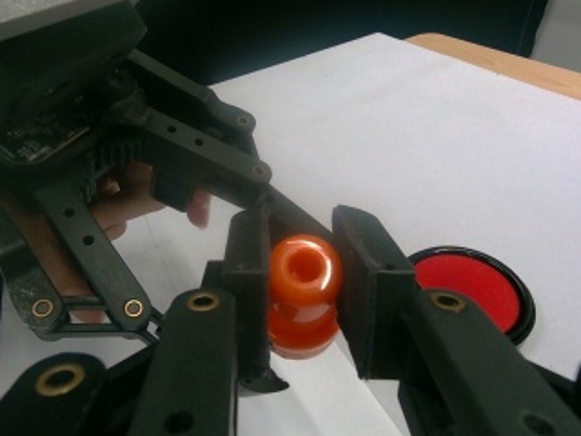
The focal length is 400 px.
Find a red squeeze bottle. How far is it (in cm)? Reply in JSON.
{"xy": [305, 264], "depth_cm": 9.1}
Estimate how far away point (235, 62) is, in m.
0.61
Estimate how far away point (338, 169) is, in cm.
32.3
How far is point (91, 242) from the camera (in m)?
0.11
